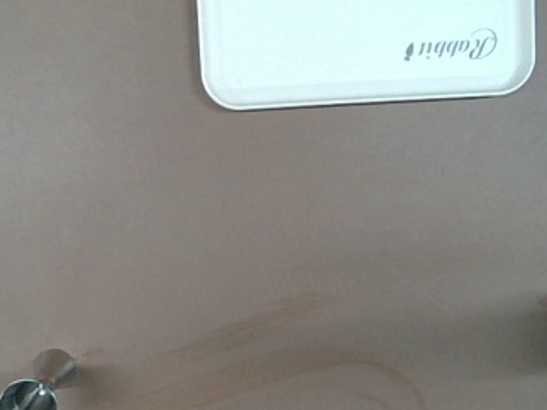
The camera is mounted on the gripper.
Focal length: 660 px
Judging by eye, the point at x=334, y=305 is sixty-four centimetres from the camera.
The estimated depth of the point at x=204, y=26 from the camera is sixty-one centimetres.
Between the point at x=204, y=26 and the point at x=295, y=319, the distance is twenty-nine centimetres.
In camera coordinates, the point at x=419, y=263 has a depth of sixty-five centimetres.
The actual distance between the point at x=419, y=263 and the point at x=334, y=305 is close to nine centimetres.
The distance from the point at x=158, y=33 to the point at x=243, y=310 is twenty-seven centimetres.
